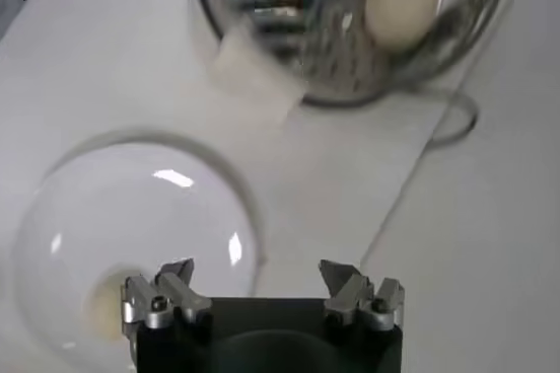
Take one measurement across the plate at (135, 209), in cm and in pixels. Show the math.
Actual span ≈ 31.5 cm
Edge pixels: (20, 315), (228, 184)
Apparent span = √((228 − 20)² + (315 − 184)²) = 246 px
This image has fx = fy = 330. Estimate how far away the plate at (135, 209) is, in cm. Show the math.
Depth = focal length × actual span ÷ apparent span = 330 × 31.5 ÷ 246 = 42.3 cm
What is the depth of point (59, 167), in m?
0.427
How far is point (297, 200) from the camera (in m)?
0.494
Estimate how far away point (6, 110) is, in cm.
41.1
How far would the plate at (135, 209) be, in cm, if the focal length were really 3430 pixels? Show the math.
Depth = focal length × actual span ÷ apparent span = 3430 × 31.5 ÷ 246 = 439.2 cm
